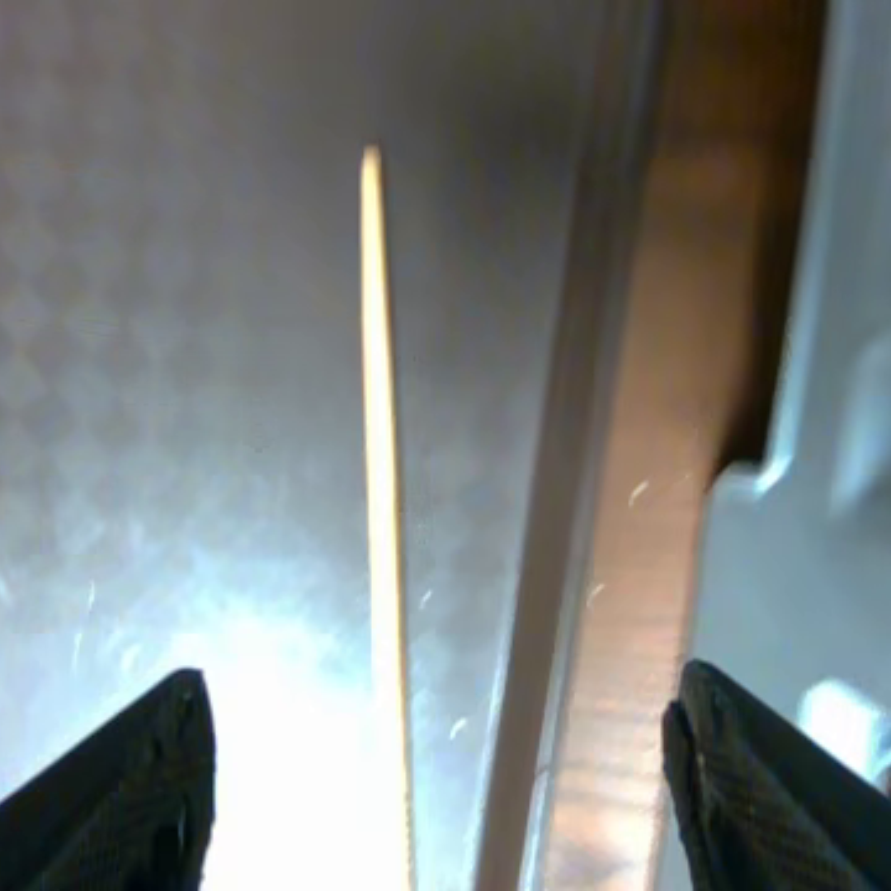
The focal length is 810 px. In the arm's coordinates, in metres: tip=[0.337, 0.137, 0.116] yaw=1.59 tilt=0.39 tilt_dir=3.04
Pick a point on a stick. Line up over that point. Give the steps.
Stick: pixel (389, 627)
Where the gripper would land: (408, 553)
Error right in the image ~ -0.005 m
Error up in the image ~ -0.021 m
Image right, in the arm's axes = (cos(yaw), sin(yaw)) = (cos(1.59), sin(1.59)) = (-0.019, 1.000)
Image up, in the arm's axes = (-sin(yaw), cos(yaw)) = (-1.000, -0.019)
Move = error right * image right + error up * image up = -0.005 * (-0.019, 1.000) + (-0.021) * (-1.000, -0.019) = (0.021, -0.005) m
Goal = tip + move = (0.337, 0.137) + (0.021, -0.005) = (0.358, 0.132) m
Length of the move = sqrt(0.021**2 + (-0.005)**2) = 0.022 m
Lined up to begin with (within 0.02 m)? 0.022 >= 0.02, so no
